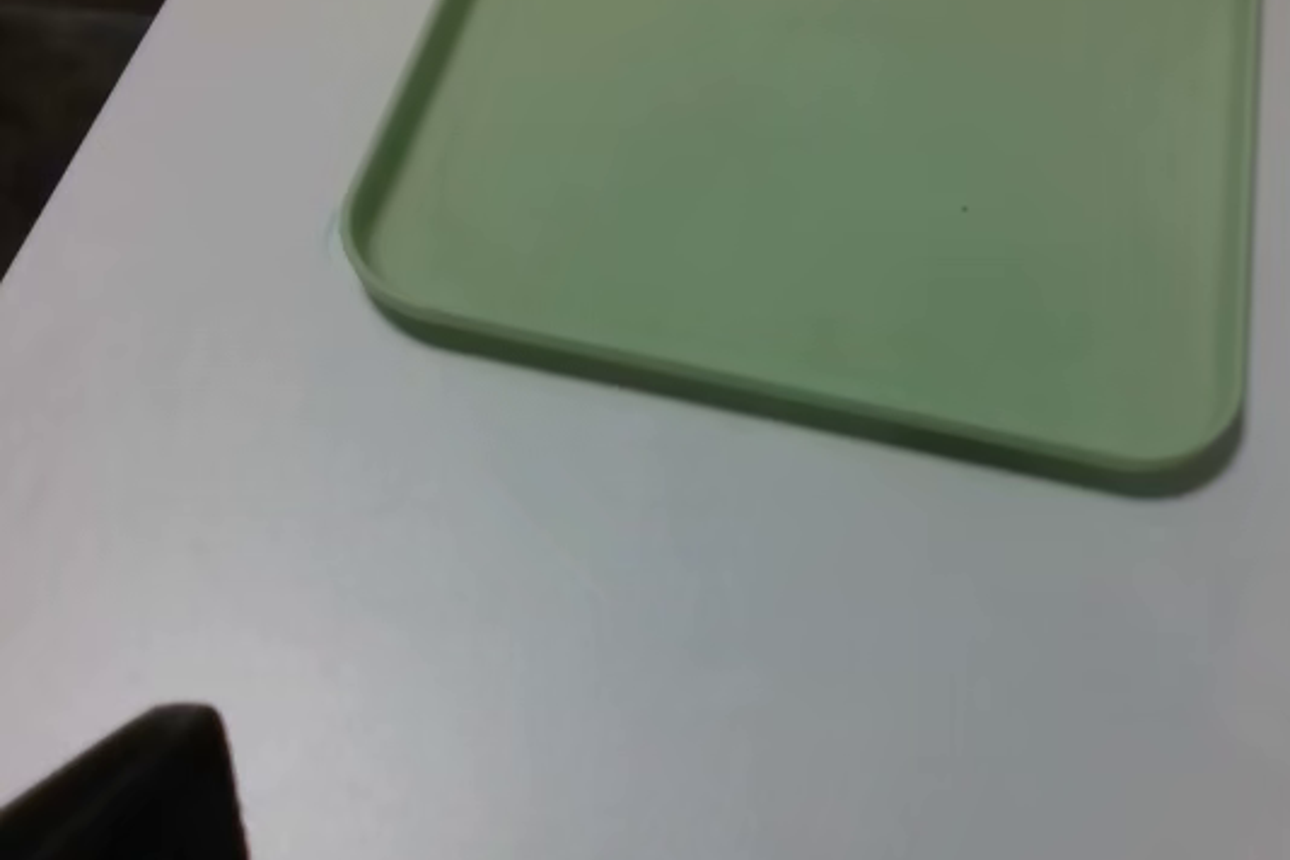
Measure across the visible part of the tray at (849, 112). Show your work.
Actual size ≈ 26.4 cm
Opposite edges: (381, 136), (1253, 171)
Apparent size = √((1253 - 381)² + (171 - 136)²) = 873 px
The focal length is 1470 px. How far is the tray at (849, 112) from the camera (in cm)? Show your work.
Depth = focal length · actual size / apparent size = 1470 · 26.4 / 873 = 44.5 cm
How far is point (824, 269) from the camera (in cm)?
43.0
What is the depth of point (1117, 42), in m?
0.48
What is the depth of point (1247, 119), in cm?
46.3
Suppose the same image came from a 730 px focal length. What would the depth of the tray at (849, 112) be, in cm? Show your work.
Depth = focal length · actual size / apparent size = 730 · 26.4 / 873 = 22.1 cm
